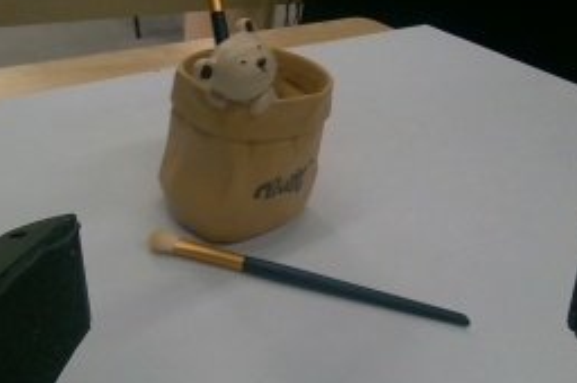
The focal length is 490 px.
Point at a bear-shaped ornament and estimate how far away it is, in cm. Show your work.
Location: (235, 73)
Endpoints: (212, 104), (268, 48)
Span in pixels = √((268 − 212)² + (104 − 48)²) = 79 px
Real span ≈ 3.2 cm
Depth = focal length × real span ÷ span in pixels = 490 × 3.2 ÷ 79 = 19.8 cm
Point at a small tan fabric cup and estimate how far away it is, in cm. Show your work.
Location: (240, 163)
Endpoints: (170, 134), (317, 156)
Span in pixels = √((317 − 170)² + (156 − 134)²) = 149 px
Real span ≈ 7.4 cm
Depth = focal length × real span ÷ span in pixels = 490 × 7.4 ÷ 149 = 24.3 cm
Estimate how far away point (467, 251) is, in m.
0.276
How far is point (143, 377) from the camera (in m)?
0.186
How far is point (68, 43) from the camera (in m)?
2.173
